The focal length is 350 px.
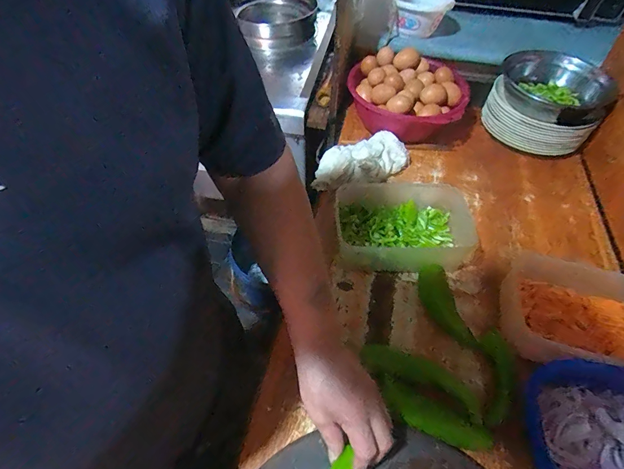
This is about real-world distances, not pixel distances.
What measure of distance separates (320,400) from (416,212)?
392mm

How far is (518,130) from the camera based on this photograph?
74.7 cm

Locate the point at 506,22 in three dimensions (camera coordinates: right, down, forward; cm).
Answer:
(49.6, -53.9, 88.9)

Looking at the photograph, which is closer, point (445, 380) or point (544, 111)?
point (445, 380)

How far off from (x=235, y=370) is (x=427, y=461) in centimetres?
27.7

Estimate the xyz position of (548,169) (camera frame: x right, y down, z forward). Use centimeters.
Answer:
(52.2, -14.2, 77.2)

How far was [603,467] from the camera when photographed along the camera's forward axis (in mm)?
413

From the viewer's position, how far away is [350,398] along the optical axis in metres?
0.357

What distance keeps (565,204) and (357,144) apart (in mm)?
429

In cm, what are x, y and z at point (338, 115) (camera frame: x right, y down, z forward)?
(6.5, -29.2, 86.1)

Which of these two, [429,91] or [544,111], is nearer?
[544,111]

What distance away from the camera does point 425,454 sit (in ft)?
1.319

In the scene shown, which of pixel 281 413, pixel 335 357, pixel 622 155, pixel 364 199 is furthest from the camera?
pixel 622 155

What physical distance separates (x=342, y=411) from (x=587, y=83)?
31.39 inches

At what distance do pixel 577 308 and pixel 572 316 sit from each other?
1.7cm

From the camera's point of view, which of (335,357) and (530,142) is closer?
(335,357)

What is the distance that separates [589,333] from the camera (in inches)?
19.60

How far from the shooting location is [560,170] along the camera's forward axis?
29.98 inches

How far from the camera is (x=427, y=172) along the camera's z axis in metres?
0.744

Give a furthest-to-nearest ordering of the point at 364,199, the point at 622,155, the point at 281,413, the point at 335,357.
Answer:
the point at 622,155, the point at 364,199, the point at 281,413, the point at 335,357

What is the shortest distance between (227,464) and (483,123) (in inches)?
33.30

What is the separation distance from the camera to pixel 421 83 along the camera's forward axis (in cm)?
76.9

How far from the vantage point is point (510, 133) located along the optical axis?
768 mm
